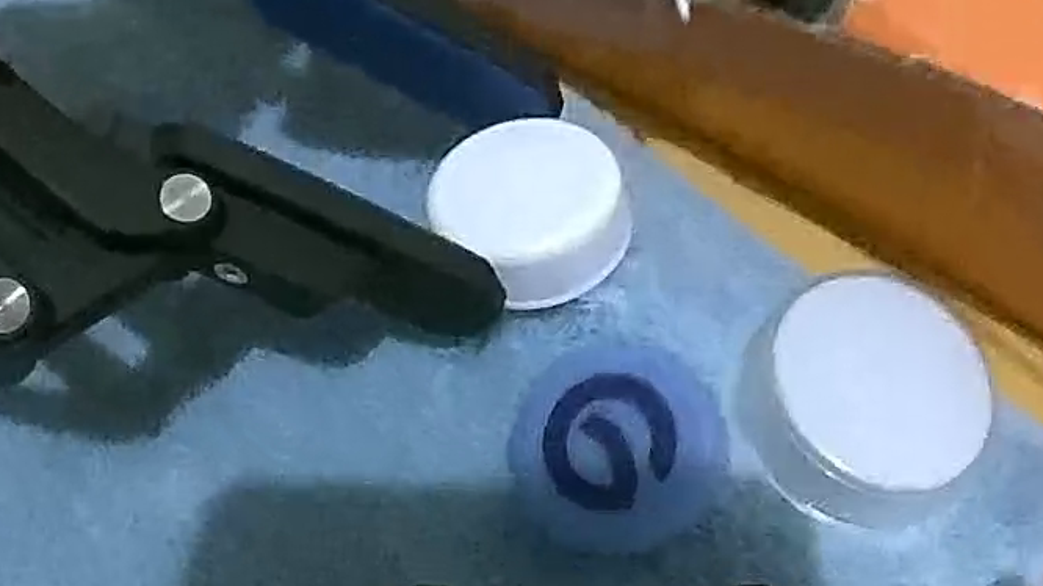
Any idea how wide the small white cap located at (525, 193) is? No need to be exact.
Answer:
31 millimeters
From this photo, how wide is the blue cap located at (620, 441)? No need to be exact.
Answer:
32 millimeters
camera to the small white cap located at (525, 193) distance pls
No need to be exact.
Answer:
146 millimeters
